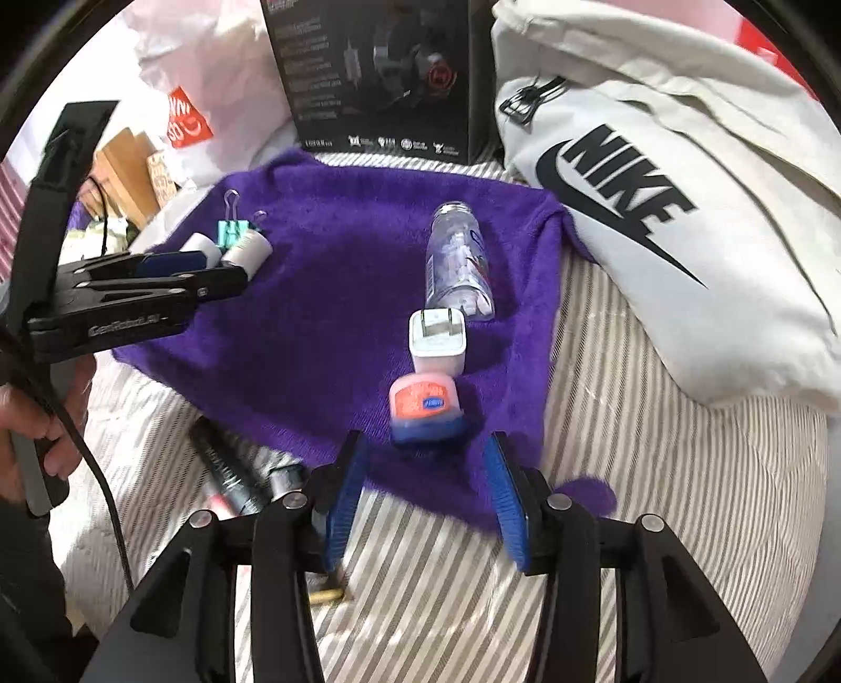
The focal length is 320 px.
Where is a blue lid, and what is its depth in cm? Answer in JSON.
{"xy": [428, 430], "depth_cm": 14.3}
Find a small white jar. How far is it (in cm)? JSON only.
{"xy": [249, 251], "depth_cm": 20.5}
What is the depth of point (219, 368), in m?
0.19
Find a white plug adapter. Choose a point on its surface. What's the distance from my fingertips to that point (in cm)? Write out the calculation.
Where the fingertips would meet: at (430, 446), depth ≈ 12.9 cm
White plug adapter: at (437, 341), depth ≈ 15.3 cm
Ahead = object depth − fingertip depth = 15.3 − 12.9 = 2.4 cm
Right of the fingertips ≈ 0.4 cm
Down from the fingertips ≈ -4.4 cm
Straight-line distance = √(ahead² + right² + down²) = √(2.4² + 0.4² + (-4.4)²) = 5.0 cm
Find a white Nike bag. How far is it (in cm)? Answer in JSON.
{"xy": [683, 210], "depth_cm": 11.3}
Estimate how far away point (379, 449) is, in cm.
15.6
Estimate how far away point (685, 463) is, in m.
0.14
